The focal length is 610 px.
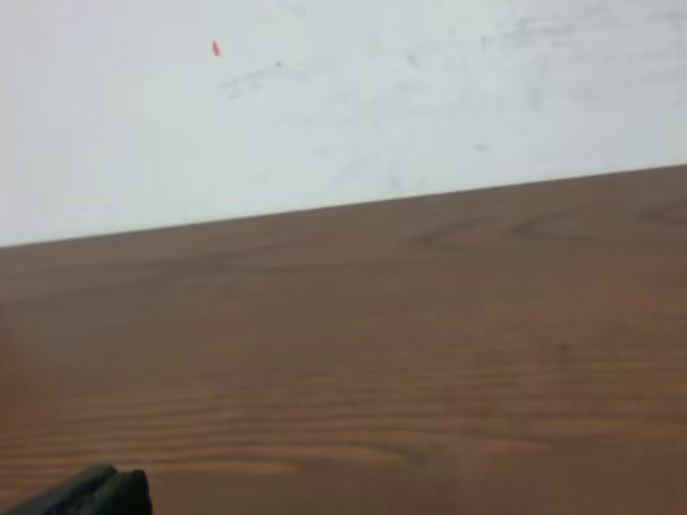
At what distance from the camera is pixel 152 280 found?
0.563 meters

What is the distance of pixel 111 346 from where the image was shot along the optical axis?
481mm

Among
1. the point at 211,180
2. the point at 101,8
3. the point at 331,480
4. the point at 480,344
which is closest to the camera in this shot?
the point at 331,480

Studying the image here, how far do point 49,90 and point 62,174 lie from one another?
3.27 inches

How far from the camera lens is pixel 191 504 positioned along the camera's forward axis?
1.062 ft

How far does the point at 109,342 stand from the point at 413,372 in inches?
9.62

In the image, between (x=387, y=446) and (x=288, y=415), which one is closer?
(x=387, y=446)

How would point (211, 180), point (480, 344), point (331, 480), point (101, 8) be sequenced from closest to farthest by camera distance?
1. point (331, 480)
2. point (480, 344)
3. point (101, 8)
4. point (211, 180)

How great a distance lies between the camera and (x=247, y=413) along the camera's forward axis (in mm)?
379

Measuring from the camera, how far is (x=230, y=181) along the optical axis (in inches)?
24.91

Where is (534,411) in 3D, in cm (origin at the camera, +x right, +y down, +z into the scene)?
(10.7, 8.6, 32.5)

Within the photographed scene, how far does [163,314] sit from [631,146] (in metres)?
0.450

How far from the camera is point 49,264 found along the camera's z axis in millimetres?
641

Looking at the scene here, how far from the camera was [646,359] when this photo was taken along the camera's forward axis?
0.340 m

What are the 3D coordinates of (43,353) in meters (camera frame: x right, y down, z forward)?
(-0.224, 0.074, 0.491)

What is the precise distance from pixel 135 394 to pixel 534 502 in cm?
27.1

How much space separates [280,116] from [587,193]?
0.298 metres

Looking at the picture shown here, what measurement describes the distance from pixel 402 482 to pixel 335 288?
209mm

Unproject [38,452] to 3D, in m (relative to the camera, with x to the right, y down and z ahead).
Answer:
(-0.183, 0.119, 0.389)

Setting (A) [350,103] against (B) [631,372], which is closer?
(B) [631,372]

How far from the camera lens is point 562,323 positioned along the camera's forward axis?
15.19 inches

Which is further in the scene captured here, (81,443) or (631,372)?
(81,443)

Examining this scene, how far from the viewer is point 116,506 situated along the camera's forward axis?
93 mm
